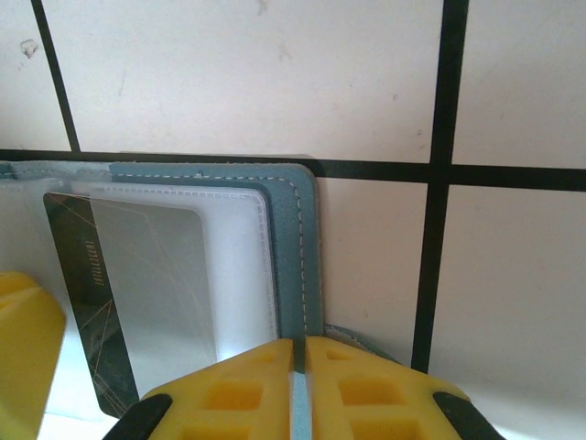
the spot at x=342, y=206 camera distance: 0.080 m
dist the spot at x=183, y=389 to the spot at x=208, y=61: 0.067 m
nearer of the spot at x=183, y=389 and the spot at x=249, y=294: The spot at x=183, y=389
